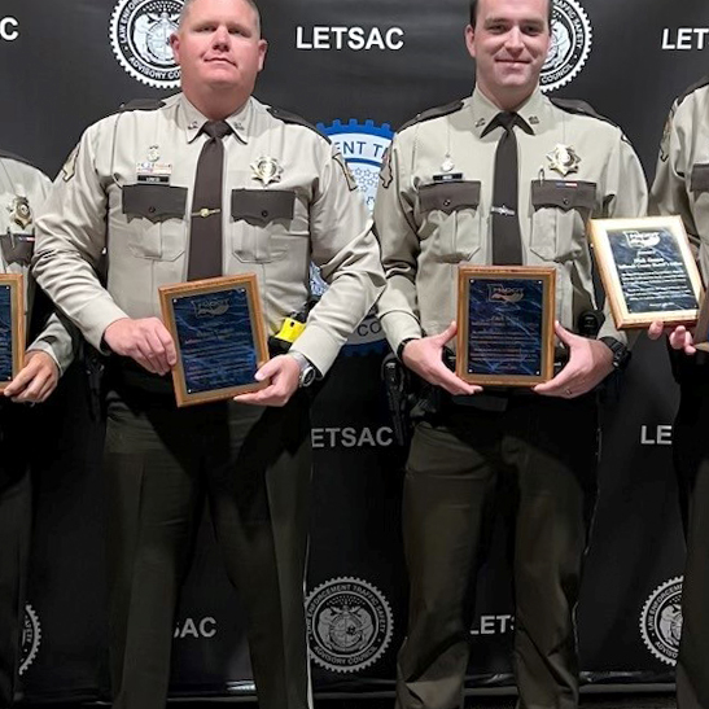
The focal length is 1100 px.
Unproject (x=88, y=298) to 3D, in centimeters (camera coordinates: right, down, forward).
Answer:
(-64, -13, 264)

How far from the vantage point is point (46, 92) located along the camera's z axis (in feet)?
10.3

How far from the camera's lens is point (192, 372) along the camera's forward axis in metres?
2.56

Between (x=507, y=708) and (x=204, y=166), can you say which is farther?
(x=507, y=708)

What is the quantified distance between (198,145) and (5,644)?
1.37 m

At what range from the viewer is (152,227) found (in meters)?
2.70

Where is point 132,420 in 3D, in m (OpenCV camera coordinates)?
(-0.55, 0.16, 2.73)

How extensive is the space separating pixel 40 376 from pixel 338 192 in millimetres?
873

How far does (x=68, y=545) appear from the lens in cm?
333

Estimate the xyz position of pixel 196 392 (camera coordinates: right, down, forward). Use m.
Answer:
(-0.37, 0.09, 2.57)

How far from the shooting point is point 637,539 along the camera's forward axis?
346 centimetres

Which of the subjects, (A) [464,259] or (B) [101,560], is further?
(B) [101,560]

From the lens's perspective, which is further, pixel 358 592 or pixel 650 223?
pixel 358 592

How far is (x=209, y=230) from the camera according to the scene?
106 inches

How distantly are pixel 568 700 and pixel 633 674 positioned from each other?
765 millimetres

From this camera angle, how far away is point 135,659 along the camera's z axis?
2.81 metres

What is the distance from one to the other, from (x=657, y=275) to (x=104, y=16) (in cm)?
173

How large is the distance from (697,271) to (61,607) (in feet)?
6.89

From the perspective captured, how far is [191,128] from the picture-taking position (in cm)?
274

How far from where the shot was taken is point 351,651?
3483mm

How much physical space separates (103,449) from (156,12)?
4.16 ft
